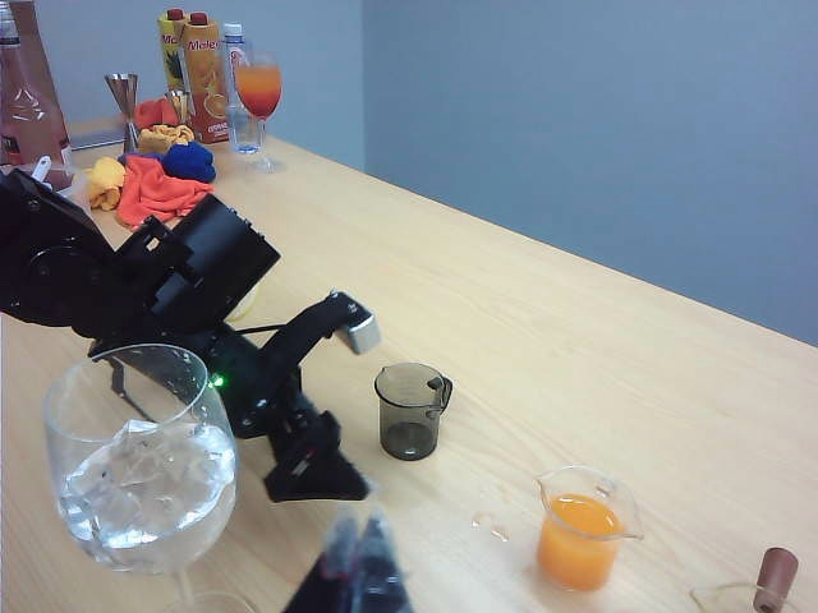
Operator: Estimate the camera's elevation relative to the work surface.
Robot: The camera is 364 mm above the work surface.
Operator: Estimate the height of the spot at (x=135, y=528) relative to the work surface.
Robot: The spot at (x=135, y=528) is 149 mm above the work surface.
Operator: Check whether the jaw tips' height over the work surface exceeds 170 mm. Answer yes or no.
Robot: yes
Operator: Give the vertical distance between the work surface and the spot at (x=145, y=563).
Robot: The spot at (x=145, y=563) is 133 mm above the work surface.
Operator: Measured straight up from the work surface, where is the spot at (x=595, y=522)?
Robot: Measured up from the work surface, the spot at (x=595, y=522) is at 43 mm.
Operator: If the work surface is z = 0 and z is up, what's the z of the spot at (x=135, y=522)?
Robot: Measured up from the work surface, the spot at (x=135, y=522) is at 151 mm.
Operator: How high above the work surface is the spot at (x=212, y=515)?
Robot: The spot at (x=212, y=515) is 137 mm above the work surface.
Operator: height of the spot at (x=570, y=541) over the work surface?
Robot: Relative to the work surface, the height of the spot at (x=570, y=541) is 45 mm.
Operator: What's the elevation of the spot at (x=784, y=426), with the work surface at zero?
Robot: Relative to the work surface, the height of the spot at (x=784, y=426) is 0 mm.
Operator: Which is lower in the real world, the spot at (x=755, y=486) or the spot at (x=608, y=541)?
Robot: Of the spot at (x=755, y=486) and the spot at (x=608, y=541), the spot at (x=755, y=486) is lower.
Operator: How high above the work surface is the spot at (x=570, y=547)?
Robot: Relative to the work surface, the height of the spot at (x=570, y=547) is 40 mm.
